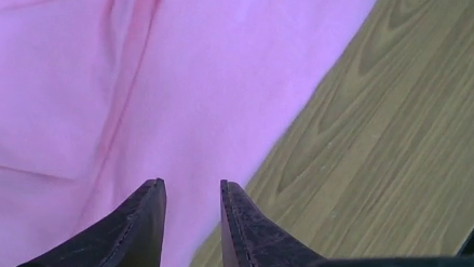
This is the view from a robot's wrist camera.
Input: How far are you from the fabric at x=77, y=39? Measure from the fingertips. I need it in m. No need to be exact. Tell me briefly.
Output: The fingertips are 0.09 metres from the fabric.
